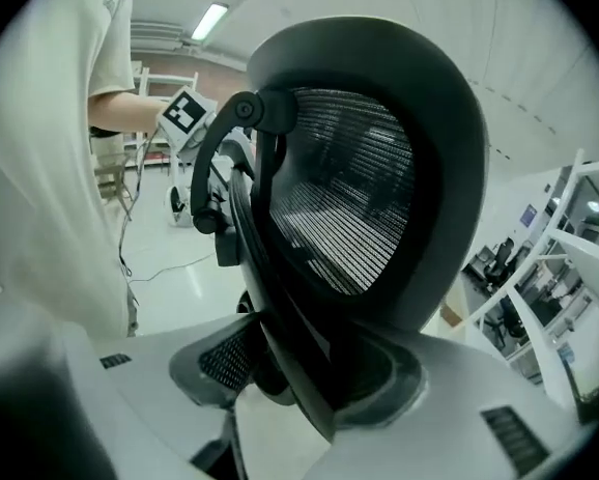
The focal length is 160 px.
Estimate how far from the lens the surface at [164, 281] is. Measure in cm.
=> roughly 99.1 cm
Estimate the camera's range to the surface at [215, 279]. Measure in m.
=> roughly 1.194 m
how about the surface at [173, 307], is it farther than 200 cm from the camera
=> no
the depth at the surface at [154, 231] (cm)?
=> roughly 131.5 cm
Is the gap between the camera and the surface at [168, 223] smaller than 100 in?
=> yes
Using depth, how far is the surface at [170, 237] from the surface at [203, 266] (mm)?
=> roughly 559 mm
